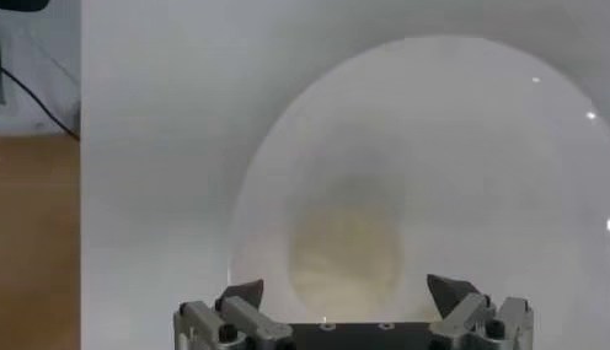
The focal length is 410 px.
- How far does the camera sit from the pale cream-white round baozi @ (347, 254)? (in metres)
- 0.293 metres
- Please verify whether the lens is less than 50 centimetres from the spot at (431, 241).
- yes
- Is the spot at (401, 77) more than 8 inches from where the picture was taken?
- yes
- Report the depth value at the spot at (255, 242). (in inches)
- 11.1 inches
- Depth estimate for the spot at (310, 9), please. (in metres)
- 0.294 metres
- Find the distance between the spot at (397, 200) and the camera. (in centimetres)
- 29.5 centimetres
